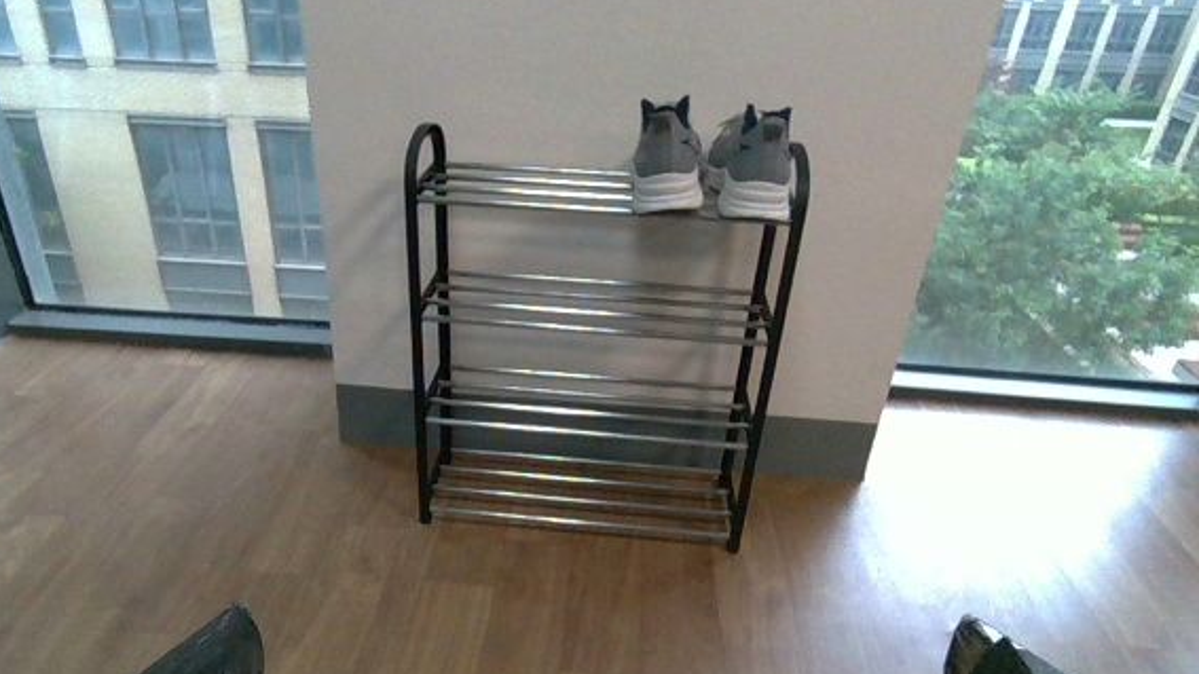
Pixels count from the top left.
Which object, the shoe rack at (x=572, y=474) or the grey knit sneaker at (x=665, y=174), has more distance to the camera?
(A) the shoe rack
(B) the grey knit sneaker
A

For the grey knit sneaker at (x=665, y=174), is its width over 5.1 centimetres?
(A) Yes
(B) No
A

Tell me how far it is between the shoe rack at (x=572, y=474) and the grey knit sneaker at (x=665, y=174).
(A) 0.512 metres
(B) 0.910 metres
A

